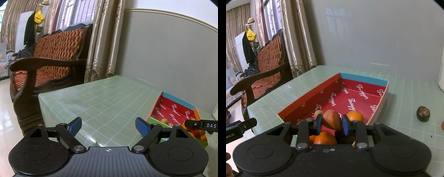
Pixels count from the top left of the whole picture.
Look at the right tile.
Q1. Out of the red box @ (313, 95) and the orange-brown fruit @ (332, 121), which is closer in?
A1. orange-brown fruit

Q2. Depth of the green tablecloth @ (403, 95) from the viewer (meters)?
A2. 0.264

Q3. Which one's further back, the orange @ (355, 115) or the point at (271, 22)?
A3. point at (271, 22)

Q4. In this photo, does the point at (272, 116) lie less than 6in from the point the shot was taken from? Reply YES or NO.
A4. NO.

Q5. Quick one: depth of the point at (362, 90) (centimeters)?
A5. 31.1

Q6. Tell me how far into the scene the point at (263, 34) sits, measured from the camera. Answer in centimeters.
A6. 132.7

